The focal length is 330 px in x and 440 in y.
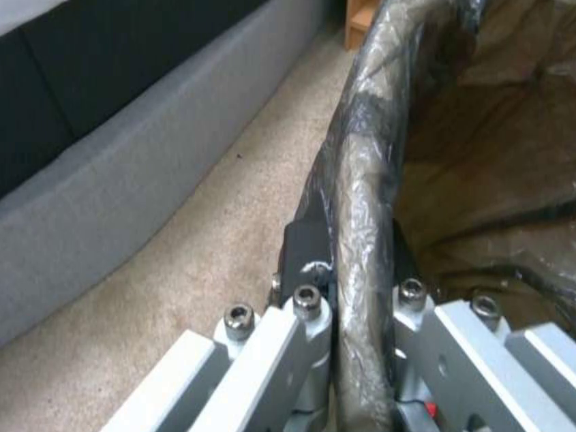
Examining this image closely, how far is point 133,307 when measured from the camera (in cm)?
54.4

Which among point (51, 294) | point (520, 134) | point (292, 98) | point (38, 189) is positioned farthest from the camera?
point (292, 98)

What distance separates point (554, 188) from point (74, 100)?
51.4 cm

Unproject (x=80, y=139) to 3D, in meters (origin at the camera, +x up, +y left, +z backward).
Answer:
(0.079, 0.285, -0.461)

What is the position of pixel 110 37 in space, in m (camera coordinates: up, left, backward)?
(0.177, 0.234, -0.443)

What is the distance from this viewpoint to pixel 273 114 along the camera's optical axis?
2.581ft

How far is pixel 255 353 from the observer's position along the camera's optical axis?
0.082 metres

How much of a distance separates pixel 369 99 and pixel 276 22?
0.672 m

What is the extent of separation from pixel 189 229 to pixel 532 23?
55.5 cm

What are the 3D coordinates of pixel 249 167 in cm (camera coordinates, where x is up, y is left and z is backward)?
(7.4, 7.8, -69.7)

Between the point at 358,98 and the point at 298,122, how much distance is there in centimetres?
65.1

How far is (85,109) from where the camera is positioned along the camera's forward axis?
1.485ft

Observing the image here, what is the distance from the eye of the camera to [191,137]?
611mm

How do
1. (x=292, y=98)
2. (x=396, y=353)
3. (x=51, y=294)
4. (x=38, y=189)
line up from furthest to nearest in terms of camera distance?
(x=292, y=98), (x=51, y=294), (x=38, y=189), (x=396, y=353)

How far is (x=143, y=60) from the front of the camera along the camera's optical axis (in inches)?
19.50

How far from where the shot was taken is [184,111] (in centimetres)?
57.2

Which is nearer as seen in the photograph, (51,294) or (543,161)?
(543,161)

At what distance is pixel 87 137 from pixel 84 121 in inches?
0.71

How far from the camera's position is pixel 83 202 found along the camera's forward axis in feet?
1.548

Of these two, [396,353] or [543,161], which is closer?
[396,353]

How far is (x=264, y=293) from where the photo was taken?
0.544 meters

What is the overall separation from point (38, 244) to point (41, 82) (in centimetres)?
16.3

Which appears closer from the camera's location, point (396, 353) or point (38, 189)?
point (396, 353)
